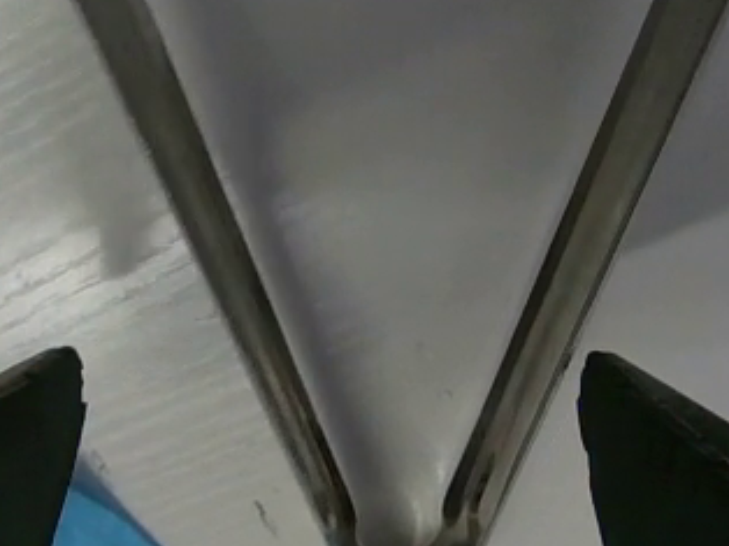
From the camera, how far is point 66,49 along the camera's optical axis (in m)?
0.138

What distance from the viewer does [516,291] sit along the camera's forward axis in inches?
6.55

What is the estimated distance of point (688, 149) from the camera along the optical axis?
0.151 metres

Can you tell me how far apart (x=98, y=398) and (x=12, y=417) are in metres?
0.055

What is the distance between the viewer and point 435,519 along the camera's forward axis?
0.199 metres

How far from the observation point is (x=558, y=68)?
143 millimetres

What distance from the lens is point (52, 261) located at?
15.9 cm

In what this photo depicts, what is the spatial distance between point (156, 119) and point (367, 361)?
6.0 cm

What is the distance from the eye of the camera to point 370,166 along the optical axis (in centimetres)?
15.1

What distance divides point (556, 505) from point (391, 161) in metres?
0.091

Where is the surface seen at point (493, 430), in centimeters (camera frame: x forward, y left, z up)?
(18.5, -2.6, -3.2)

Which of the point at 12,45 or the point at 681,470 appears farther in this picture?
the point at 12,45

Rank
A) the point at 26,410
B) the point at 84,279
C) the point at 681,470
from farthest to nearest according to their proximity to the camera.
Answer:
the point at 84,279, the point at 26,410, the point at 681,470

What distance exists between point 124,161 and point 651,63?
86mm

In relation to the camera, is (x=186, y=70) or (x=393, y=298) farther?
(x=393, y=298)

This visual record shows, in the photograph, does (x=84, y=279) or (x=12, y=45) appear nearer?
(x=12, y=45)

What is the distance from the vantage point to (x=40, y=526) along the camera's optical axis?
132 millimetres

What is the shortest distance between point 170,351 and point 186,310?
0.034 ft

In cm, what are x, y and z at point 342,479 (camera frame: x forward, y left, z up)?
(19.1, 0.5, -4.3)

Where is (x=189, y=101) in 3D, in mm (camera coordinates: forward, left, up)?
(143, 28, 27)

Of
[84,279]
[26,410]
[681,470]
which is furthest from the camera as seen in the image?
[84,279]

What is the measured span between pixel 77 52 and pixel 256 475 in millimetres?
94

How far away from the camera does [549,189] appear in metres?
0.155
